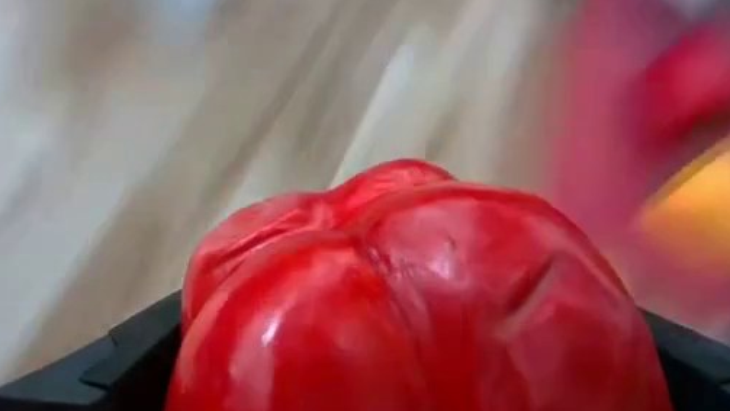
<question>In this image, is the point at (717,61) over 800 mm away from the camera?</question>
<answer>no</answer>
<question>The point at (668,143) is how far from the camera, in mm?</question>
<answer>391 mm</answer>
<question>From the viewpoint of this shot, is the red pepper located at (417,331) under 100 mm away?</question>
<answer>yes</answer>
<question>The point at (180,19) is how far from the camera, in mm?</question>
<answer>262 mm</answer>
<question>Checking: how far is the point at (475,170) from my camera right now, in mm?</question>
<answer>309 mm</answer>
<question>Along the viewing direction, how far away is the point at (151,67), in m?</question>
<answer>0.247 m</answer>
